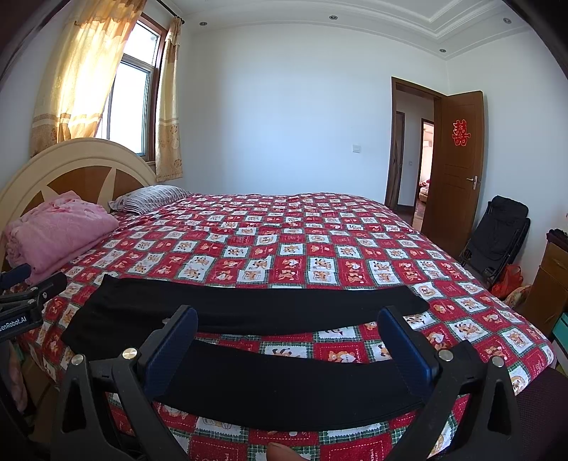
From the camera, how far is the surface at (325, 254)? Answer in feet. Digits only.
2.3

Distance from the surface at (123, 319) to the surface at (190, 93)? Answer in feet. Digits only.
8.9

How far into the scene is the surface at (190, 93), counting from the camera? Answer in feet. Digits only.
6.5

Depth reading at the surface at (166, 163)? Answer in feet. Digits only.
5.7

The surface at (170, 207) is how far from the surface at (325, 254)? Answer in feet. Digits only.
3.5

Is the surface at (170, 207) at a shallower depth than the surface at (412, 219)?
yes

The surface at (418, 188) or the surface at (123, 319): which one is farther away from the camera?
surface at (418, 188)

